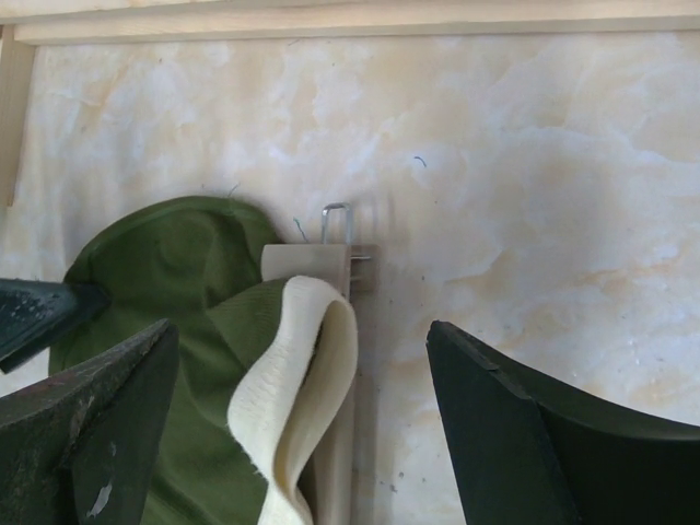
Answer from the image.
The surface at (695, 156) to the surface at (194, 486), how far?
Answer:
Straight line: 26.2 cm.
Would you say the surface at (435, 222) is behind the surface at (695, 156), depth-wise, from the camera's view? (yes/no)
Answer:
yes
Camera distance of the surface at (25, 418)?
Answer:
Maybe 7.0 cm.
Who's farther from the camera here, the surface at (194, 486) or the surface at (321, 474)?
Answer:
It's the surface at (194, 486).
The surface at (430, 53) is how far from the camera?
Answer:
Somewhere near 20.3 cm.
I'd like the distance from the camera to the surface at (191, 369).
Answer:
Roughly 25.0 cm from the viewpoint.
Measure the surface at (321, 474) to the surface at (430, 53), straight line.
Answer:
About 18.8 cm, straight-line.
